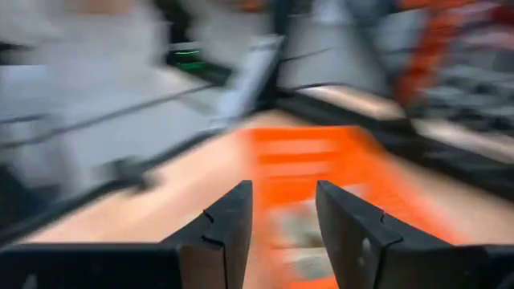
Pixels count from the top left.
<question>Euclidean distance, fingertips → the basket at [316, 156] (m)? Reply in plain English.</question>
<answer>Straight-line range from the fingertips to the basket at [316, 156]: 0.151 m.</answer>
